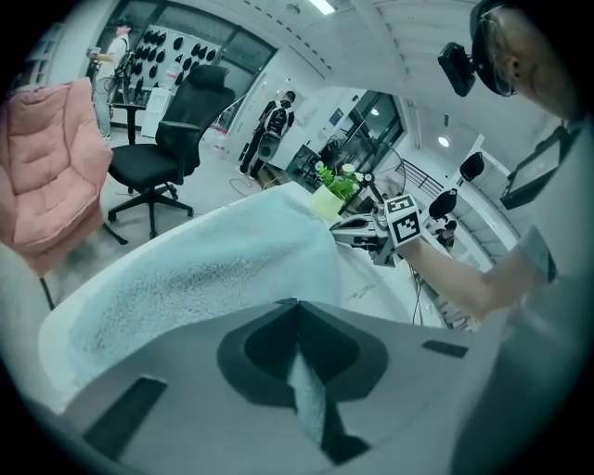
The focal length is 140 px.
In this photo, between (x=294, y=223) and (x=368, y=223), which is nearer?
(x=294, y=223)

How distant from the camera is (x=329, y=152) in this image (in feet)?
11.874

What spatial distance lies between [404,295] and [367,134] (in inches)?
229.46

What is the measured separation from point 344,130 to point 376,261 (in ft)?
16.545

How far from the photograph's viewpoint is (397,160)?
1.109 meters

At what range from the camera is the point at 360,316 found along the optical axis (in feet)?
0.244

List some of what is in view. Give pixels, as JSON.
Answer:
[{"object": "towel", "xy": [204, 270]}]

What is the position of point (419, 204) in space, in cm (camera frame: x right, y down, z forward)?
(506.3, -121.4, 458.2)

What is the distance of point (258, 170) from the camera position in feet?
7.493

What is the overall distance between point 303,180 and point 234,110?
225.1 cm

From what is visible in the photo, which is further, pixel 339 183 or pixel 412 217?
pixel 339 183

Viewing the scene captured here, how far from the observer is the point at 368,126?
394.8 centimetres

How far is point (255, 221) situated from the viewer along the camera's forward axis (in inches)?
7.24

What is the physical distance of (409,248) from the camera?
10.40 inches

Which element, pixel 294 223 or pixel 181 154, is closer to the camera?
pixel 294 223

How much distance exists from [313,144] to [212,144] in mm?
2458

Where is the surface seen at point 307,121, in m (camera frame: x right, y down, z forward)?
(0.264, -2.567, 2.698)

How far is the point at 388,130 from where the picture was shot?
4375 mm
